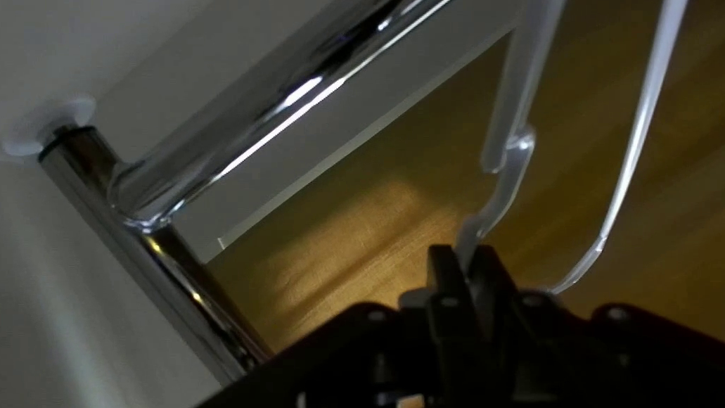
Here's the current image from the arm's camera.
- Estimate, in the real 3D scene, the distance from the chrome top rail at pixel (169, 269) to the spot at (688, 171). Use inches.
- Best guess: 49.7 in.
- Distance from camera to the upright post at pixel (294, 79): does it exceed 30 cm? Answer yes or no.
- No.
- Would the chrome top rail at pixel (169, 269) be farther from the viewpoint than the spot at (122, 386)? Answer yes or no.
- No.
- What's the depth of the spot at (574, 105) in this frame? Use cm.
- Roughly 123.1 cm from the viewpoint.
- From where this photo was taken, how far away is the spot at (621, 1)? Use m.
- Roughly 1.233 m from the viewpoint.
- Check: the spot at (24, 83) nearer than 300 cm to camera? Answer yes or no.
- Yes.
